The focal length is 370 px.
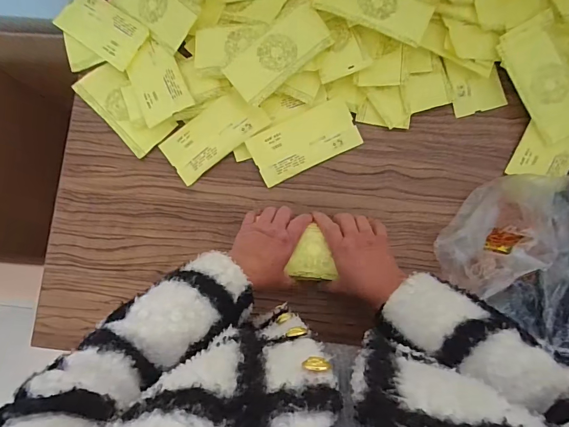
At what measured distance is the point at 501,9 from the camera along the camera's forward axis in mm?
570

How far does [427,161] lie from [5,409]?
60.3 centimetres

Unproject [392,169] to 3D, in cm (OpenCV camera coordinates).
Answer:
(17.9, -7.3, 60.5)

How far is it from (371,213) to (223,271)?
0.269 m

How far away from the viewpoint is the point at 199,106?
23.88 inches

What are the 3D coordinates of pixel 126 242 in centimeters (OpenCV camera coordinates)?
(-26.5, 4.8, 61.2)

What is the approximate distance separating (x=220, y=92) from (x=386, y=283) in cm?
39.7

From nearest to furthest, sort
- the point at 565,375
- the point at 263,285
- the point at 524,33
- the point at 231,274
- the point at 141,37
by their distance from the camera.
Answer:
the point at 565,375, the point at 231,274, the point at 263,285, the point at 524,33, the point at 141,37

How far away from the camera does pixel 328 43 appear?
1.893ft

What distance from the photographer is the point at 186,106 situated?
23.65 inches

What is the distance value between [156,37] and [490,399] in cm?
66.3

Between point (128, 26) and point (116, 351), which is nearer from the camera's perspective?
point (116, 351)

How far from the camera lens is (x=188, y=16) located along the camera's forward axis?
23.65 inches

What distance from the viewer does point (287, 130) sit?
598 millimetres

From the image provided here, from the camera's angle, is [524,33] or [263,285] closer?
[263,285]

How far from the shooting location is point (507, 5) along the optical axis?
569 millimetres

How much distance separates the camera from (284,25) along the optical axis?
0.572 m

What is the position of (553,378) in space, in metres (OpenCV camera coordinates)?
(0.222, 0.136, 0.303)

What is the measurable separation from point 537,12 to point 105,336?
29.02 inches

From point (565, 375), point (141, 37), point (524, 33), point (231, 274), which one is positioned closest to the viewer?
point (565, 375)

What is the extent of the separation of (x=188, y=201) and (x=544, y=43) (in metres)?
0.603

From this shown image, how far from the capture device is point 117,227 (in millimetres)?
617

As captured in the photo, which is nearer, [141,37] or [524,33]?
[524,33]
